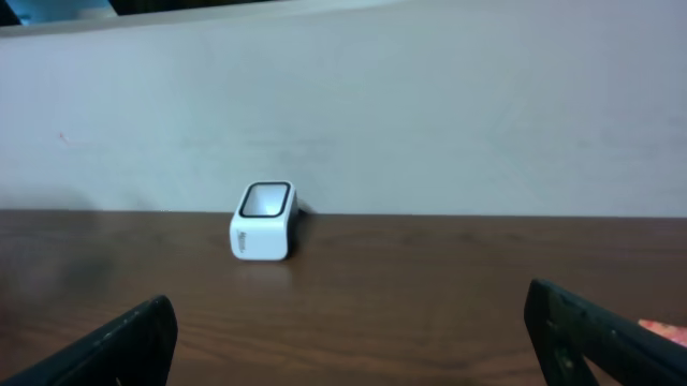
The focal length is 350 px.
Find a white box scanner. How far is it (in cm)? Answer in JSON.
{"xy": [265, 212], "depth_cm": 53.2}
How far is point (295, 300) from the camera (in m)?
0.44
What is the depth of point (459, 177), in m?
0.60
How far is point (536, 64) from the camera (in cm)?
51.9
